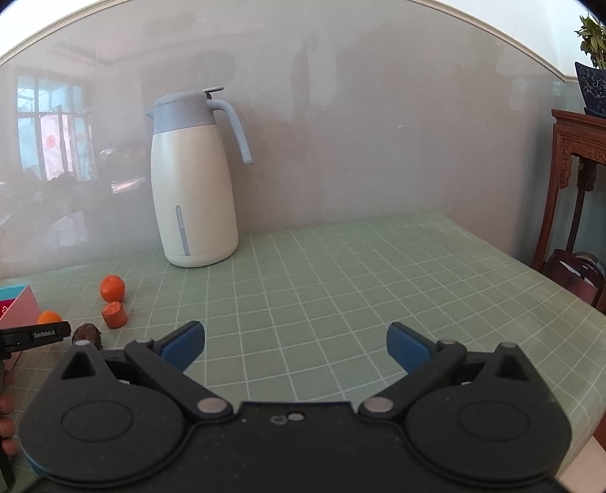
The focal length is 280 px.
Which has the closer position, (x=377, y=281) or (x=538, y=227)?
(x=377, y=281)

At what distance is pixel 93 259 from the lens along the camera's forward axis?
1.610ft

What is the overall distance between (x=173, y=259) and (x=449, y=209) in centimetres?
62.9

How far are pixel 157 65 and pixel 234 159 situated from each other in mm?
245

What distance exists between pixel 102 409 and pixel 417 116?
0.662 metres

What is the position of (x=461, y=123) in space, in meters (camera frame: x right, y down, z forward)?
(0.404, -0.328, 0.547)

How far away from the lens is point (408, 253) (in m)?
0.428

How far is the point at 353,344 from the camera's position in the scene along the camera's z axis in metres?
0.259

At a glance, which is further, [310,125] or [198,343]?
[310,125]

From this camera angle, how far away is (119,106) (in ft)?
1.292

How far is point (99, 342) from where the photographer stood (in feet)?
0.810

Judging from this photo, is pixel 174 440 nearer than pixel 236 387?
Yes

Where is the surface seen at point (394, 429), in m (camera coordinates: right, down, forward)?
(0.020, 0.036, 0.048)

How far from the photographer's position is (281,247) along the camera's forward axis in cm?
46.9

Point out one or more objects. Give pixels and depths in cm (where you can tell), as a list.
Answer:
- fruits [112,287]: 32.0 cm
- wooden stand [575,151]
- bag [575,277]

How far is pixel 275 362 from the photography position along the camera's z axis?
9.65 inches

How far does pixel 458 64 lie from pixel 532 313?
59.7 cm

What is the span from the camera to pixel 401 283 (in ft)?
1.147
